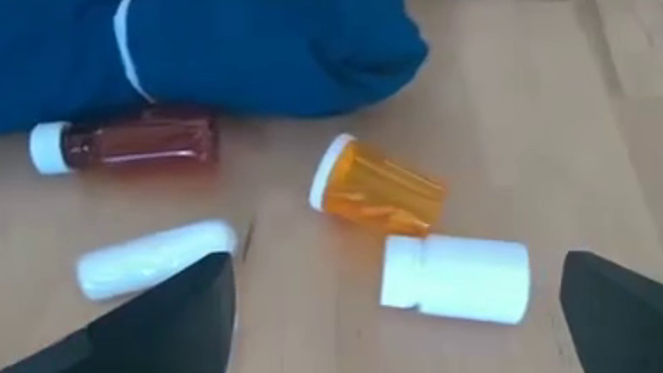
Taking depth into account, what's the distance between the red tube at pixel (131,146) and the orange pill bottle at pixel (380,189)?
approximately 5.8 in
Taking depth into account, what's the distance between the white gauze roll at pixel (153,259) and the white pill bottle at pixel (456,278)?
approximately 6.1 in
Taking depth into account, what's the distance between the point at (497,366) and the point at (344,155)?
approximately 5.3 in
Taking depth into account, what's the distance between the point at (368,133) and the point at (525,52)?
approximately 5.8 in
